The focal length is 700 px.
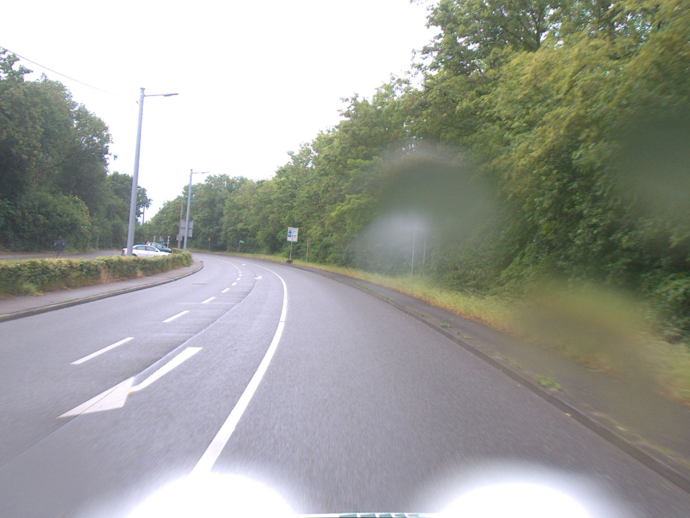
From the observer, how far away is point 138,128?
1376 inches

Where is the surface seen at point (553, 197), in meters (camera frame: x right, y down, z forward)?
(4.37, -1.23, 14.49)

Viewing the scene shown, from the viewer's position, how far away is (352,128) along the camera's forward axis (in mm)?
52552

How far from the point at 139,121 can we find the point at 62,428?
30854 millimetres

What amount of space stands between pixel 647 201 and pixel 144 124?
28.2 metres

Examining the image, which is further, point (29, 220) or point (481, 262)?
point (29, 220)

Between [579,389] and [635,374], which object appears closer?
[579,389]

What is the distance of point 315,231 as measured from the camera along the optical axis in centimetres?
7468

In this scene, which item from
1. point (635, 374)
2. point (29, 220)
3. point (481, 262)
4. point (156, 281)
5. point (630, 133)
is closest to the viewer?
point (635, 374)

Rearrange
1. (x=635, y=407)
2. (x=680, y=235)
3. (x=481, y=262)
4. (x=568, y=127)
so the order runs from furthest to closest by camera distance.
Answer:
(x=481, y=262), (x=568, y=127), (x=680, y=235), (x=635, y=407)

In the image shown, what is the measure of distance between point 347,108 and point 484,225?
30825 mm

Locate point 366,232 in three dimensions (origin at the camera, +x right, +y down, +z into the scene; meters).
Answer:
(1.46, -1.74, 47.07)

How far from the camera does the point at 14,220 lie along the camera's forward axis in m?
70.4

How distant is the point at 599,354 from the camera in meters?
9.82

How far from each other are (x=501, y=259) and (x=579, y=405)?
15.6 metres

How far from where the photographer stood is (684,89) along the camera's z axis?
11.3 meters

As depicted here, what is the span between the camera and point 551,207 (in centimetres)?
1740

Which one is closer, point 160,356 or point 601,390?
point 601,390

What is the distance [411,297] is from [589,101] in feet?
39.1

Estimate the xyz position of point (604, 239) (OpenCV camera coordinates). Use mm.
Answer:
(5088, -359, 13560)

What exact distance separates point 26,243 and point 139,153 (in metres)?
42.6

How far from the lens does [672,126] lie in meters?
9.84

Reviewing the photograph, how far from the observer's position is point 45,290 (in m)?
21.1
